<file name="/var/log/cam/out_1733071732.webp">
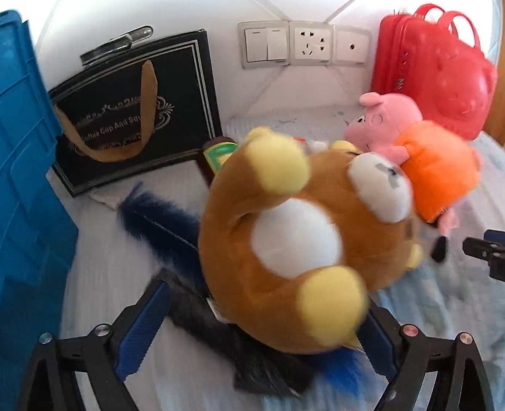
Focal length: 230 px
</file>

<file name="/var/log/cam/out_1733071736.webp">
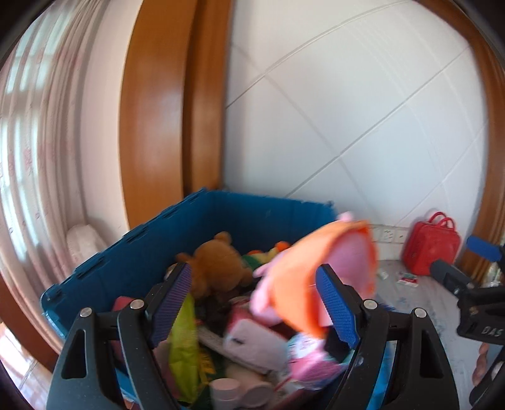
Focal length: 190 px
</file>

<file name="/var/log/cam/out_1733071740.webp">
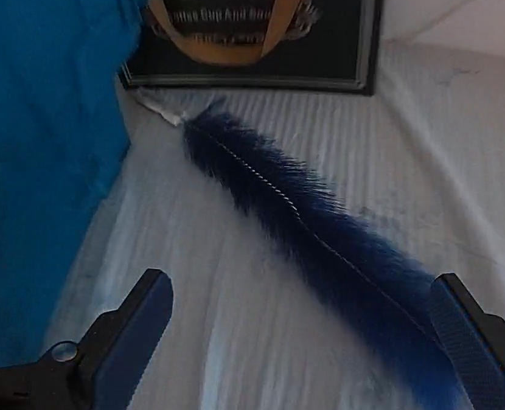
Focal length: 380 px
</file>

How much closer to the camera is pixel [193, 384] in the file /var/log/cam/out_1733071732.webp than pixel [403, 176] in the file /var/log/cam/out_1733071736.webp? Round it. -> 48 centimetres
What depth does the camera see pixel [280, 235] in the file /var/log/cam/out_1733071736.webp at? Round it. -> Approx. 58 centimetres
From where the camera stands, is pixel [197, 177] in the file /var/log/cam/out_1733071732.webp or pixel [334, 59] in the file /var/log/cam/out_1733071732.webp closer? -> Pixel [197, 177] in the file /var/log/cam/out_1733071732.webp
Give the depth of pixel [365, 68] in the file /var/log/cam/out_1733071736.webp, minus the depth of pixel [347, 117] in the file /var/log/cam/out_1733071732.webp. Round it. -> 16 centimetres
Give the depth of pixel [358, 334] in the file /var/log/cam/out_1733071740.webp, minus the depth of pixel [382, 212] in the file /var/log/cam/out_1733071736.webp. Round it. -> -47 centimetres
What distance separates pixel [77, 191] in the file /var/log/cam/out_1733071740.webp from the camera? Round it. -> Approx. 23 centimetres
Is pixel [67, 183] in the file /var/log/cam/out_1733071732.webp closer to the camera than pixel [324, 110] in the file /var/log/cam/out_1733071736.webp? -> Yes
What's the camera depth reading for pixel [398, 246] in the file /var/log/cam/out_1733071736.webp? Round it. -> Approx. 70 centimetres
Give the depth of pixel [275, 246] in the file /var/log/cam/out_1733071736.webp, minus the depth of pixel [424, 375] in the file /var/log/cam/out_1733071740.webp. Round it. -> 42 centimetres
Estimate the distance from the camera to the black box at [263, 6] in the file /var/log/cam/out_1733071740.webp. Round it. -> Approx. 24 centimetres
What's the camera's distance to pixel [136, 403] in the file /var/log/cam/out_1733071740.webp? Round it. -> Approx. 18 centimetres
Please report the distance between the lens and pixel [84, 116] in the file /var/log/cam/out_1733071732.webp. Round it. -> Approx. 21 centimetres
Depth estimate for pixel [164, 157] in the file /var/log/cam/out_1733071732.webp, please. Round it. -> Approx. 29 centimetres
